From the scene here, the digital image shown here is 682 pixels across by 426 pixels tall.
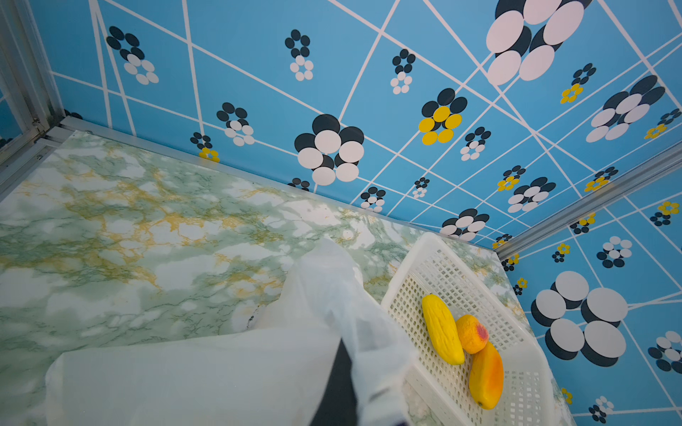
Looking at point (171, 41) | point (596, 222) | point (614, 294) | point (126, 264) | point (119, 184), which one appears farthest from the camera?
point (596, 222)

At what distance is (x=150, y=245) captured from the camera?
1.146ft

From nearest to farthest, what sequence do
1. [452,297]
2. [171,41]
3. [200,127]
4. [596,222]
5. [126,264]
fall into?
[126,264] < [171,41] < [200,127] < [452,297] < [596,222]

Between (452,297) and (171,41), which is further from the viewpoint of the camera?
(452,297)

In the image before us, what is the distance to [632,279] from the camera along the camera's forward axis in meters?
0.598

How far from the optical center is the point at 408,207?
67.8 cm

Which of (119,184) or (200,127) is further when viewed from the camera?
(200,127)

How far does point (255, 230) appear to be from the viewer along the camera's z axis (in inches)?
17.47

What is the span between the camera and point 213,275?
36.8 cm

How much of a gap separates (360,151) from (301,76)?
18.5 cm

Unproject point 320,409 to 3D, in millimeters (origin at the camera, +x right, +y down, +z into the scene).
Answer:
(-9, 53, 63)

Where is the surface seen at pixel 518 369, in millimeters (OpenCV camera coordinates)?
(339, 337, 499)

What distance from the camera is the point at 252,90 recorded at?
0.412 metres

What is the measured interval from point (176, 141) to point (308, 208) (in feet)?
0.933

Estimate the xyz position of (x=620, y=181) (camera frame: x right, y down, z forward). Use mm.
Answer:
(710, -38, 639)

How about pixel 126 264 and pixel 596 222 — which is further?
pixel 596 222

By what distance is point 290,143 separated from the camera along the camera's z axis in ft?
1.620

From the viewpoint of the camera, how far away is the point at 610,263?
2.096 feet

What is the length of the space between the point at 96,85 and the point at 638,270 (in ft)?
3.905

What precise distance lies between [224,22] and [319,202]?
0.348m

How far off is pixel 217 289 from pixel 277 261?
3.98 inches

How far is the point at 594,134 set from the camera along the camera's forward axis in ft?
1.766

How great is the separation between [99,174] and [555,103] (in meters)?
0.814
